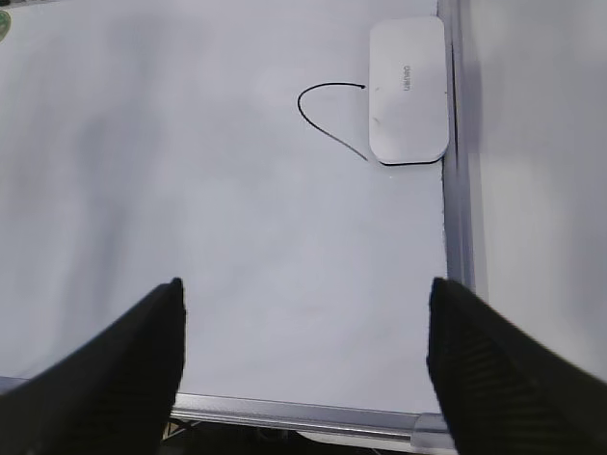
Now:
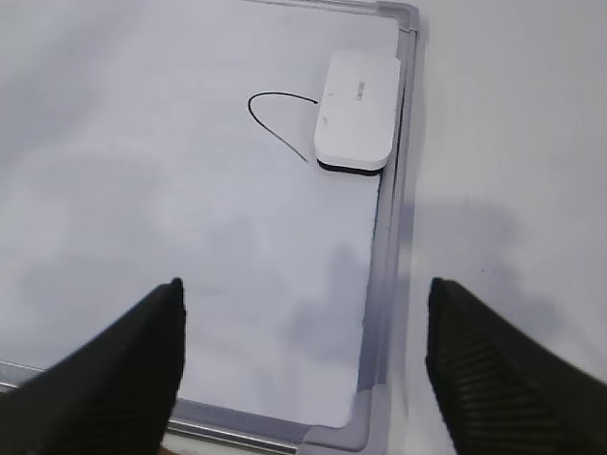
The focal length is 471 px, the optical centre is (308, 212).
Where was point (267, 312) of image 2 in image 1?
[361, 321]
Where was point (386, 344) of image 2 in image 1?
hidden
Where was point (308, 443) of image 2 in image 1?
[419, 430]
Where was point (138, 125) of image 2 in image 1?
[205, 153]
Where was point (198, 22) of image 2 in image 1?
[227, 14]
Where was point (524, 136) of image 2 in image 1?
[592, 76]
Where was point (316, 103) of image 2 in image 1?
[364, 88]
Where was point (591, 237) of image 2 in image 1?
out of view
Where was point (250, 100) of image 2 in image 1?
[299, 100]
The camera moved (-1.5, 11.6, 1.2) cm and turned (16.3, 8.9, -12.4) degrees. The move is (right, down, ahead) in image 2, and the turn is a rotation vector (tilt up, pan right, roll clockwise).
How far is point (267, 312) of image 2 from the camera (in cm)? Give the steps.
Same point in image 1: (361, 321)
Lens distortion: small
Corrected for the turn = (361, 321) rotated by (-16.3, -8.9, 12.4) degrees = (246, 477)
Disparity in y = 477 - 312 = 165 px
Pixels from centre = 477 - 212 = 265 px
Depth = (focal length · move down - pixels from centre · move ahead) / disparity = (471 · 11.6 - 265 · 1.2) / 165 = (5463.6 - 318) / 165 = 5145.6 / 165 = 31.2 cm
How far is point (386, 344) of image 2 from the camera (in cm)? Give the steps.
Same point in image 1: hidden, so can't triangulate
Estimated depth ≈ 30.6 cm
